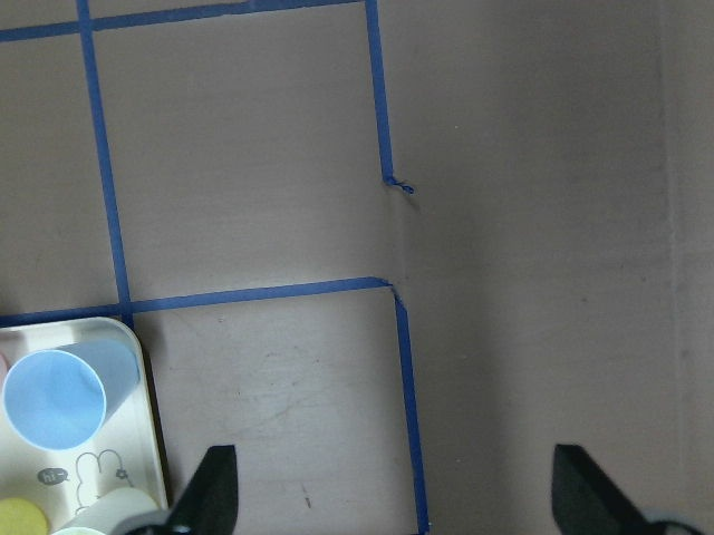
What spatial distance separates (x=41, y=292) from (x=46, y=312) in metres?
0.018

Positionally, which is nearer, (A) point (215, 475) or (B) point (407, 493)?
(A) point (215, 475)

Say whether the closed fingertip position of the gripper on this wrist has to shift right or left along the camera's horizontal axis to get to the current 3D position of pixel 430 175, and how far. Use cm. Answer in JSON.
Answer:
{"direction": "right", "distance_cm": 4.7}

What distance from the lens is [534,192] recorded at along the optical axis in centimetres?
44.2

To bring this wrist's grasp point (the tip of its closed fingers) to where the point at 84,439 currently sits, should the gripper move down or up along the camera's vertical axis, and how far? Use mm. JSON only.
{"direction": "down", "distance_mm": 70}

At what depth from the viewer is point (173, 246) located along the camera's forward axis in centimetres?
44.8

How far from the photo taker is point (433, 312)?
1.482 feet

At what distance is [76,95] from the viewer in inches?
17.18

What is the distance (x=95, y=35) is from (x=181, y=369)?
11.56 inches

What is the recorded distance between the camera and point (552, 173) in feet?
1.444

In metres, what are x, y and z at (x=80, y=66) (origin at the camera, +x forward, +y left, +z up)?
(0.434, 0.235, 0.171)

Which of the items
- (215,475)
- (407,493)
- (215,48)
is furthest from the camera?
(407,493)

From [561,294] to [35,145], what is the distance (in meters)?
0.470

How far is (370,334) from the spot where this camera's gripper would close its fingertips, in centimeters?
29.4

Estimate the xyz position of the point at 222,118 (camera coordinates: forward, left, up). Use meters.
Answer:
(0.438, 0.116, 0.128)

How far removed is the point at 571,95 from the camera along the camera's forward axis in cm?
43.4

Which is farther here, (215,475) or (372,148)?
(372,148)

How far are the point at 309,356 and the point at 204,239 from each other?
137 mm

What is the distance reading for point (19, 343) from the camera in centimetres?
45.7

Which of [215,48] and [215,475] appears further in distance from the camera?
[215,48]

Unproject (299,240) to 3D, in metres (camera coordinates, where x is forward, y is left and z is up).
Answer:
(0.447, 0.052, 0.026)

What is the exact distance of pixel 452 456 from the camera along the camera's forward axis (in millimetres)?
464

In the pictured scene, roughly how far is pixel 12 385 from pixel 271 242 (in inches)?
8.79

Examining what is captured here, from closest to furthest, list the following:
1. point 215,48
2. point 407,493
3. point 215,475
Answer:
1. point 215,475
2. point 215,48
3. point 407,493

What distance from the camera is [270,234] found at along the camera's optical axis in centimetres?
44.6

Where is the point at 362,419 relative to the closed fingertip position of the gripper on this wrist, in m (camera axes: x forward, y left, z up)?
(0.301, 0.010, -0.076)
